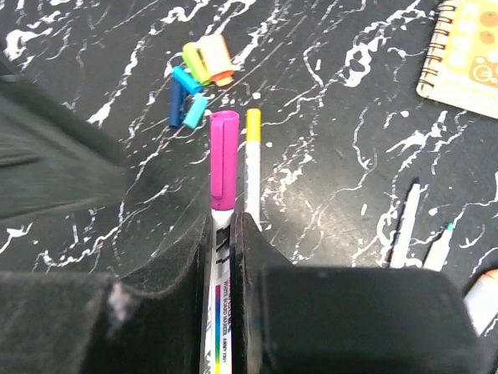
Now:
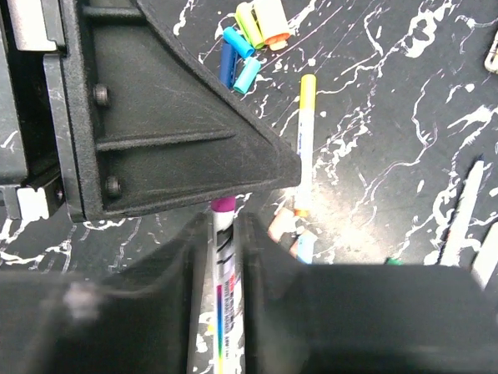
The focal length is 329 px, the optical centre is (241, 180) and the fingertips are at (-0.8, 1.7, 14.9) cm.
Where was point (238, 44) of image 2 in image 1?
[185, 82]
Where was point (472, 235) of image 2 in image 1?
[414, 254]
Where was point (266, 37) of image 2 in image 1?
[211, 75]
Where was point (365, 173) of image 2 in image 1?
[311, 199]
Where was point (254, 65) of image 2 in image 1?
[201, 101]
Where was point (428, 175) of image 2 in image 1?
[370, 199]
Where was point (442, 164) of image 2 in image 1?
[383, 188]
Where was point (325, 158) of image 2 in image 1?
[273, 187]
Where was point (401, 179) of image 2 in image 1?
[345, 204]
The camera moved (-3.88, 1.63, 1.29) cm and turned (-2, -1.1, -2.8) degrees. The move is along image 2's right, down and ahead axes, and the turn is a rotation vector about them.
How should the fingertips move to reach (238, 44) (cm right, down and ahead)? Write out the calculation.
Match in image 1: (185, 82)
Lens distortion: small
With the camera's turn undone = (185, 82) rotated by (2, 1.1, 2.8) degrees = (196, 67)
Parallax in x = 196 - 238 = -42 px
Pixels from centre = 196 - 241 = -45 px
Depth = (focal length · move right - pixels from centre · move ahead) / parallax = (329 · (-3.88) - (-45) · 1.29) / (-42) = (-1276.52 - (-58.05)) / (-42) = -1218.47 / (-42) = 29.0 cm
Right of the camera = (x - centre x) · depth / focal length = (238 - 241) · 29.0 / 329 = -0.3 cm
Down from the camera = (y - centre y) · depth / focal length = (44 - 180) · 29.0 / 329 = -12.0 cm
From the fingertips = (right, down, depth) - fingertips = (-0.3, -12.0, 29.0) - (-0.8, 1.7, 14.9) = (0.5, -13.7, 14.1) cm
Between the fingers? no
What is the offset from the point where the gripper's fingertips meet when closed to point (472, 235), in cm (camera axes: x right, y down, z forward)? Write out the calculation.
Match in image 1: (414, 254)
Lens distortion: small
With the camera's turn undone = (414, 254) rotated by (2, 1.1, 2.8) degrees = (417, 251)
Parallax in x = 417 - 472 = -55 px
Pixels from centre = 417 - 241 = 176 px
Depth = (focal length · move right - pixels from centre · move ahead) / parallax = (329 · (-3.88) - 176 · 1.29) / (-55) = (-1276.52 - 227.04) / (-55) = -1503.56 / (-55) = 27.3 cm
Right of the camera ≈ 19.5 cm
Down from the camera ≈ 4.6 cm
From the fingertips = (right, down, depth) - fingertips = (19.5, 4.6, 27.3) - (-0.8, 1.7, 14.9) = (20.3, 2.9, 12.4) cm
Between the fingers? no
